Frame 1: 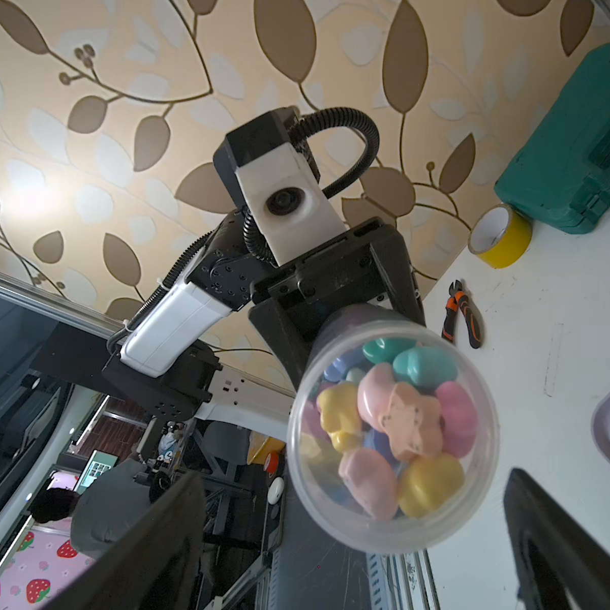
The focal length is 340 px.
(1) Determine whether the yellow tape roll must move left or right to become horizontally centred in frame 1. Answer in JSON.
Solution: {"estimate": "left"}
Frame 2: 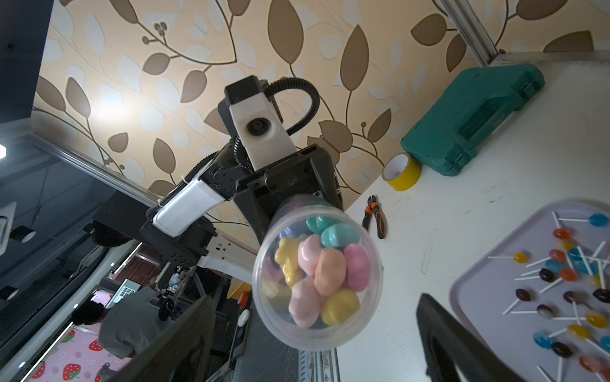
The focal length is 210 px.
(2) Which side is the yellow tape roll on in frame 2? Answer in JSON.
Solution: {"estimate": "right"}
